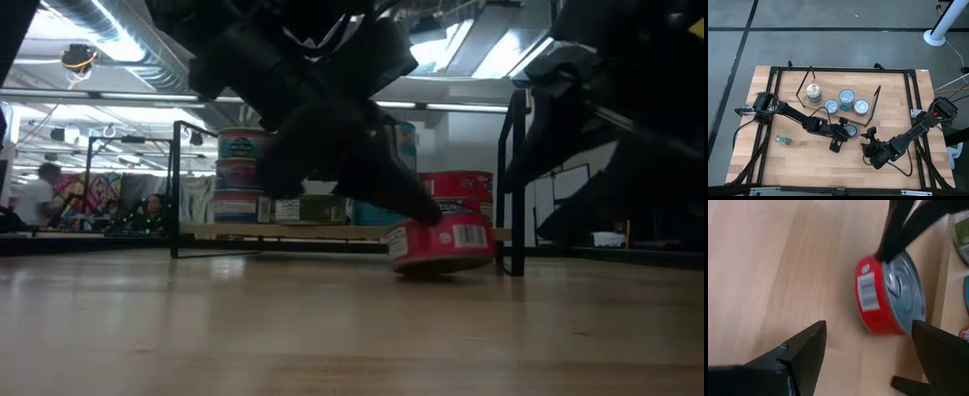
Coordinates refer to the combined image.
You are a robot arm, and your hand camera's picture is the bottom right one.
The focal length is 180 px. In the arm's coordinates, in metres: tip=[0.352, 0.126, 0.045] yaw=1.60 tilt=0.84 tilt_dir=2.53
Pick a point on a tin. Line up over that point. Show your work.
Tin: pixel (889, 303)
Going straight down, the gripper lands at: (828, 333)
Error right in the picture: about 0.028 m
Error up in the picture: about 0.022 m
Picture right, in the arm's axes = (cos(yaw), sin(yaw)) = (cos(1.60), sin(1.60)) = (-0.029, 1.000)
Picture up, in the arm's axes = (-sin(yaw), cos(yaw)) = (-1.000, -0.029)
Move = error right * picture right + error up * picture up = 0.028 * (-0.029, 1.000) + 0.022 * (-1.000, -0.029) = (-0.023, 0.027) m
Goal = tip + move = (0.352, 0.126) + (-0.023, 0.027) = (0.329, 0.153) m
Length of the move = sqrt((-0.023)^2 + 0.027^2) = 0.035 m
Already lined up (within 0.02 m)? 0.035 >= 0.02, so no
